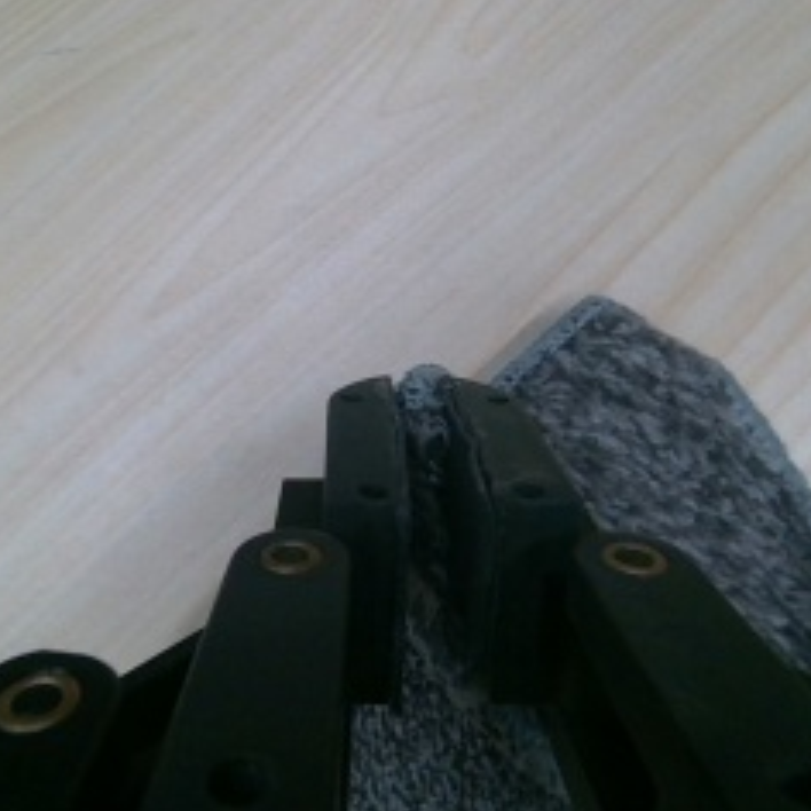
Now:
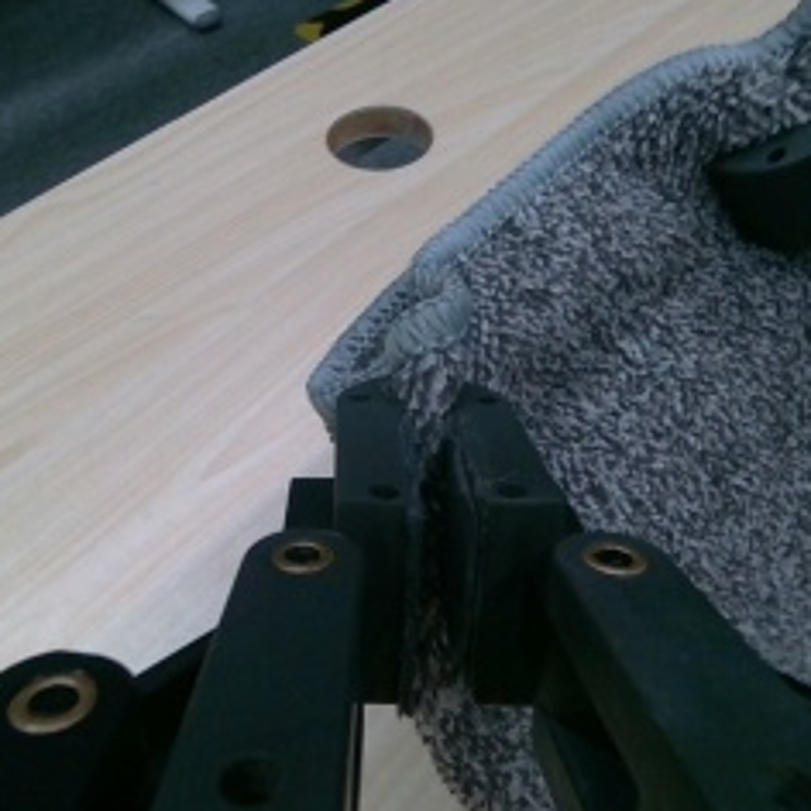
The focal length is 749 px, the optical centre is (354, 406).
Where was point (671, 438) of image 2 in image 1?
moved
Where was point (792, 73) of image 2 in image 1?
moved
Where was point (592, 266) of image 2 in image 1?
moved
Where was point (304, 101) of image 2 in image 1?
out of view
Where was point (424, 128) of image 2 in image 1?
out of view
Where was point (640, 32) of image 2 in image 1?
out of view
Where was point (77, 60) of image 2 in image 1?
out of view
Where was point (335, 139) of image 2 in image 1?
out of view
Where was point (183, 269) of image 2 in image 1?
out of view
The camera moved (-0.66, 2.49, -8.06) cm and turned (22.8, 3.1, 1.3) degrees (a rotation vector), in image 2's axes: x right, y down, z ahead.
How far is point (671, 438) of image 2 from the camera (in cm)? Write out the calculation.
Same point in image 1: it moved, so can't triangulate
Estimated depth ≈ 13.1 cm
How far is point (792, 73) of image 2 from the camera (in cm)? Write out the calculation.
Same point in image 1: it moved, so can't triangulate
Estimated depth ≈ 10.9 cm
